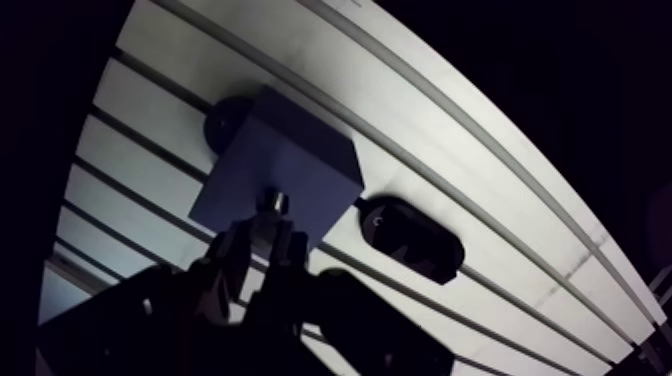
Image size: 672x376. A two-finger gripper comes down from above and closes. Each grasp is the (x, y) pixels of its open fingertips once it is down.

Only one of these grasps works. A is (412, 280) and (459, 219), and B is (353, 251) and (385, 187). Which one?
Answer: A

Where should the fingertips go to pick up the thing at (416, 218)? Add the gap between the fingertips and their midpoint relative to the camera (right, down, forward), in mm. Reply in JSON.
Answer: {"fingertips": [[397, 266], [435, 215]], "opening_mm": 56, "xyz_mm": [69, 36, 306]}

